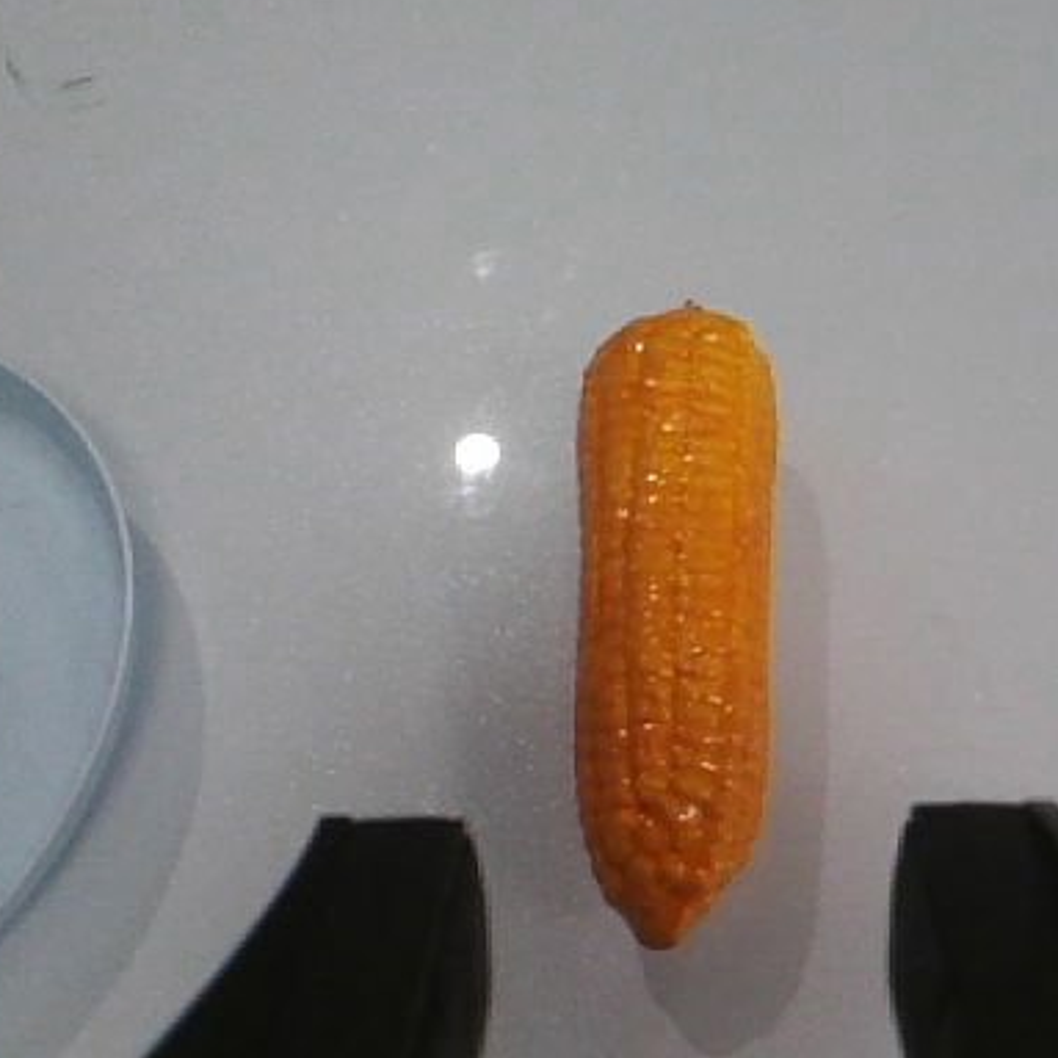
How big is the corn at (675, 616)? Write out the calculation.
Actual size ≈ 13.2 cm
Edge pixels: (672, 943), (678, 311)
Size in pixels = sqrt((678 - 672)^2 + (943 - 311)^2) = 632 px
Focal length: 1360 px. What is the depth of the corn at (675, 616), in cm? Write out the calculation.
Distance from the camera = focal length * actual size / size in pixels = 1360 * 13.2 / 632 = 28.4 cm
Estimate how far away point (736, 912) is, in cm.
28.4
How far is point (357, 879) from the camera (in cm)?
10.0
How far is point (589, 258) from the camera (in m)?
0.36
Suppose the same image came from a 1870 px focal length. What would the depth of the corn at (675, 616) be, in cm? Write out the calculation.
Distance from the camera = focal length * actual size / size in pixels = 1870 * 13.2 / 632 = 39.1 cm
